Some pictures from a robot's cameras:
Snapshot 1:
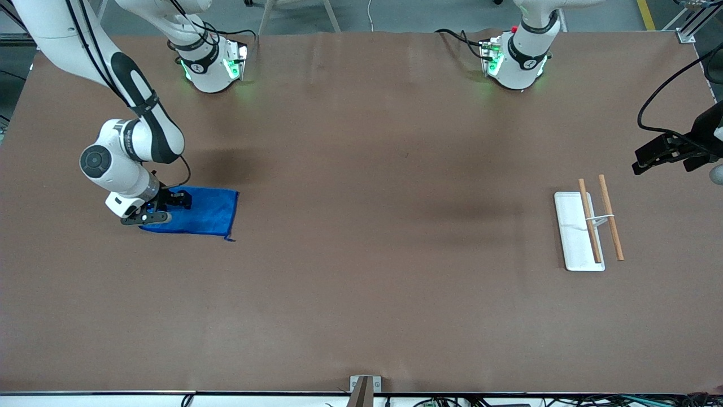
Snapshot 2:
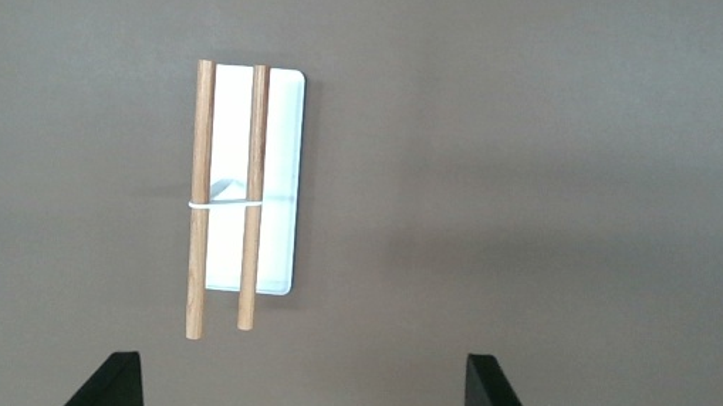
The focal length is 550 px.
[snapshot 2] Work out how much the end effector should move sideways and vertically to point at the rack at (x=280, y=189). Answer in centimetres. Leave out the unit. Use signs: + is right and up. -5.1, 1.5
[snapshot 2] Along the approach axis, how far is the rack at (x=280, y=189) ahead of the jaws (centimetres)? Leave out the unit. 41.8
